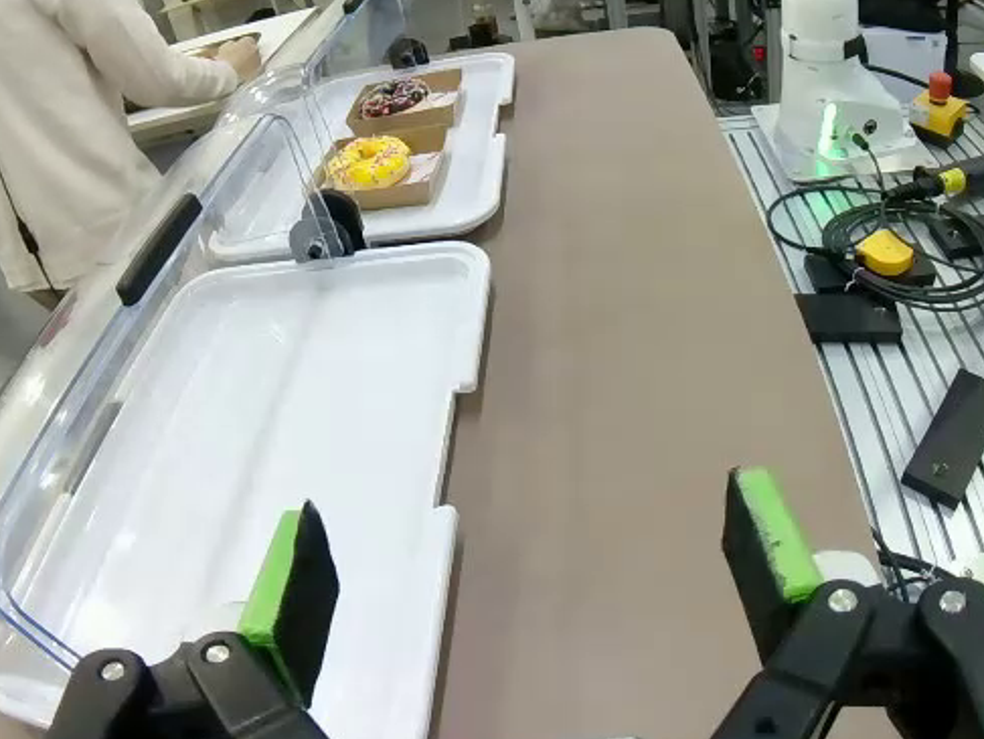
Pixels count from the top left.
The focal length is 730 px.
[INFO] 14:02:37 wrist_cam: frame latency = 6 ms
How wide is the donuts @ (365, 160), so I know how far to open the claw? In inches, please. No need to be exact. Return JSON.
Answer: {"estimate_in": 4}
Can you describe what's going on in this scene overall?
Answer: A gripper with black and green fingers is over a long brown table, with white trays and clear plastic covers along the left side. Two decorated donuts sit in cardboard boxes on the farther tray, and a person in a pale top stands beyond it. On the right there is a ridged metal surface with a white robot base, coiled black cables and a red button on a yellow box.
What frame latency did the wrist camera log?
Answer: 6 ms
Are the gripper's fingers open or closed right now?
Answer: The gripper is open, with its two fingers spread wide apart.
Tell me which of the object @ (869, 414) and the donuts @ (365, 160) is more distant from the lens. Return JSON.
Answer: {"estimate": "donuts"}
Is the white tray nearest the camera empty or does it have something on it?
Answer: It's empty.
